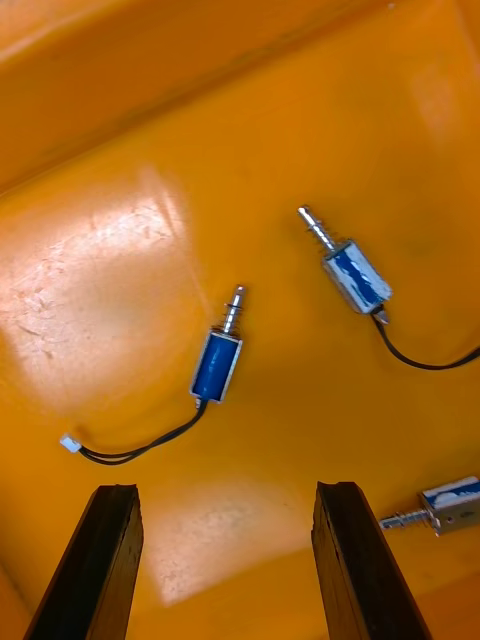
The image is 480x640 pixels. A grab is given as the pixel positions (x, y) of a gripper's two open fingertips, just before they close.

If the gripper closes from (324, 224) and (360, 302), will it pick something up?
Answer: No

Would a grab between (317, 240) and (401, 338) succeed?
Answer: No

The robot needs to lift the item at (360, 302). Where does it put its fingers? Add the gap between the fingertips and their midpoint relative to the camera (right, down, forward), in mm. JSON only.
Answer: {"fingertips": [[306, 288], [379, 239]], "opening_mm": 39, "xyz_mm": [50, -21, 174]}

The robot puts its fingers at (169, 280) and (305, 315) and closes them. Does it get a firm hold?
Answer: No

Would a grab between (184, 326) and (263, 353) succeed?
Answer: Yes

